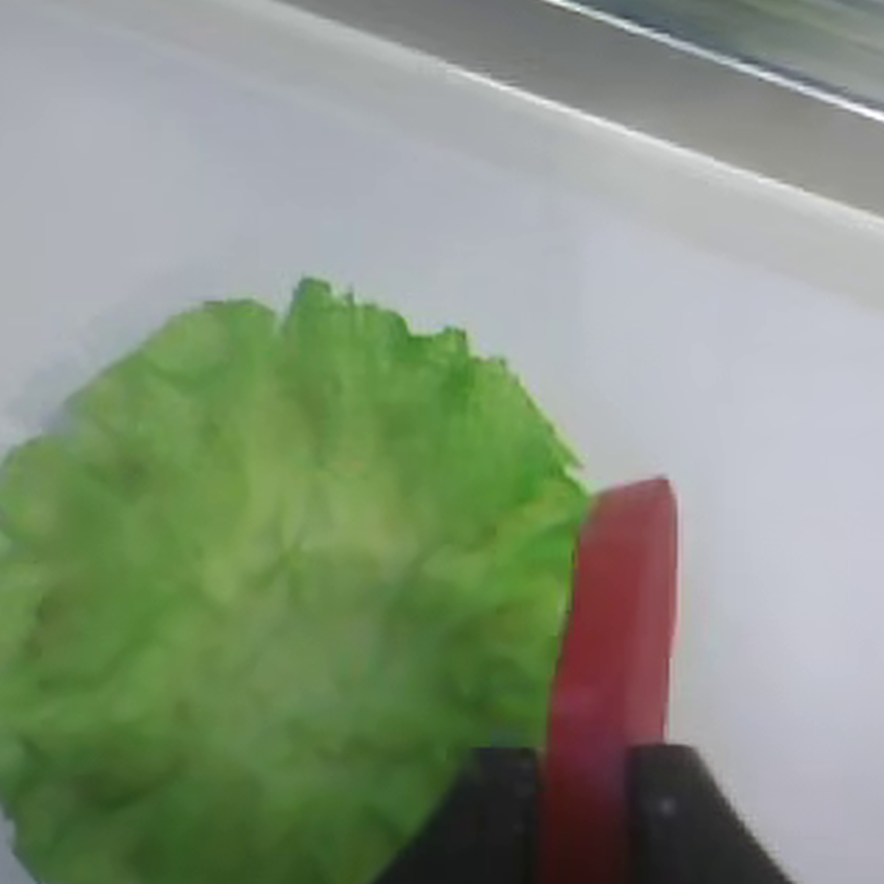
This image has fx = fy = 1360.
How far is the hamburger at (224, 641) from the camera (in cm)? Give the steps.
True span ≈ 11.5 cm
Endpoints: (9, 828), (521, 384)
Apparent span = √((521 − 9)² + (828 − 384)²) = 678 px
Depth = focal length × true span / apparent span = 1360 × 11.5 / 678 = 23.1 cm
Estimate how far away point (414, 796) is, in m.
0.238
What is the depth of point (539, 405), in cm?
26.6
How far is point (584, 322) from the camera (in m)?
0.267
